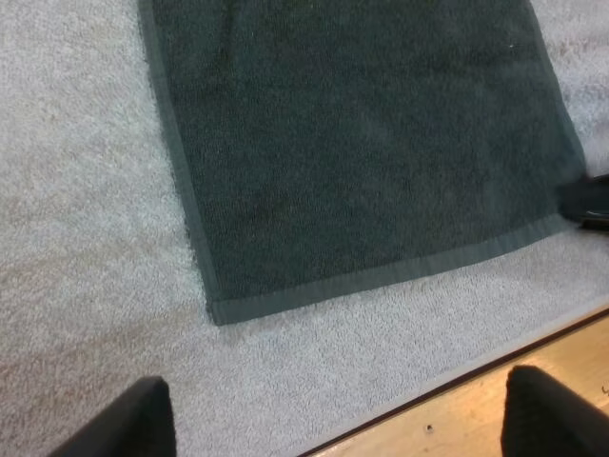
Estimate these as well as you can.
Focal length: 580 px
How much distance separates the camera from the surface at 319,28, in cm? Looks like 37.5 cm.
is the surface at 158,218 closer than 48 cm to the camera yes
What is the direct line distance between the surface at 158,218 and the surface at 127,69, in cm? 8.8 cm
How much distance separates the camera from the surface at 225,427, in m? It's 0.339 m away.
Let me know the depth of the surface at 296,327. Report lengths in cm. Close to 35.8 cm.
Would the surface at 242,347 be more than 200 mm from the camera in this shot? yes
